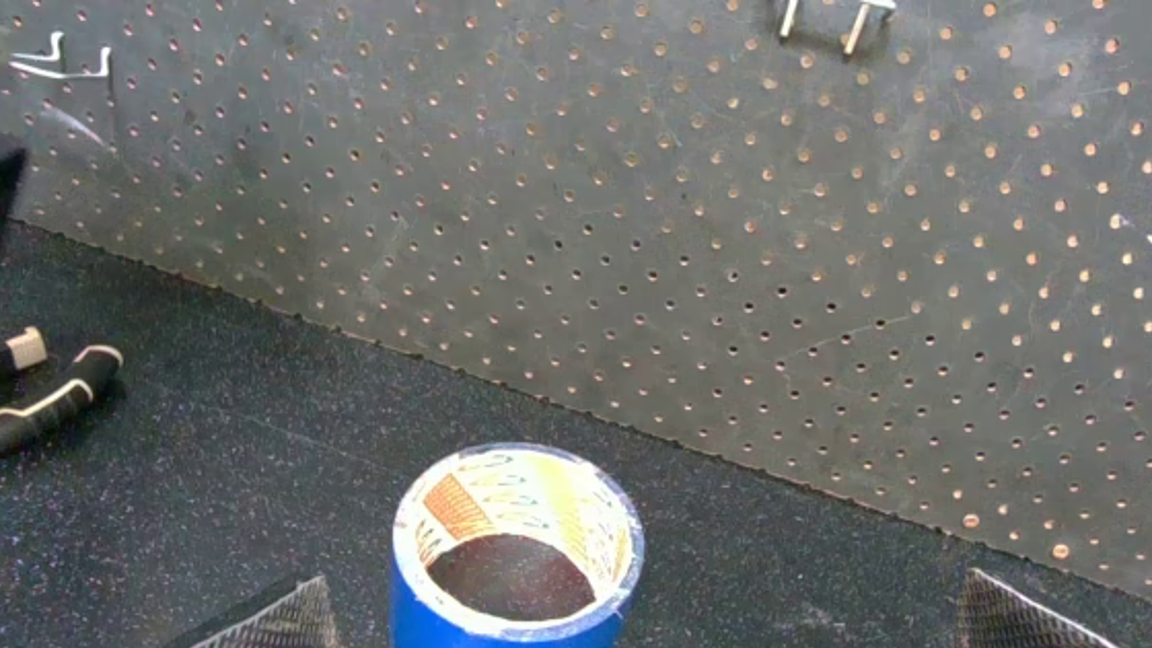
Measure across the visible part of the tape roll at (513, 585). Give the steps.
Real size ≈ 8.1 cm
Opposite edges: (391, 585), (634, 585)
Size in the image = 634 − 391 = 243 px
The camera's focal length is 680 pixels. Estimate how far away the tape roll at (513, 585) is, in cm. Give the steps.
Distance from the camera = focal length × real size ÷ size in the image = 680 × 8.1 ÷ 243 = 22.7 cm
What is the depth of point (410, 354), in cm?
39.2
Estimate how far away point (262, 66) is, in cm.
34.0
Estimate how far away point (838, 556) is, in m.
0.340
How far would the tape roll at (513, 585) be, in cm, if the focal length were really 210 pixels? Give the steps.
Distance from the camera = focal length × real size ÷ size in the image = 210 × 8.1 ÷ 243 = 7.0 cm
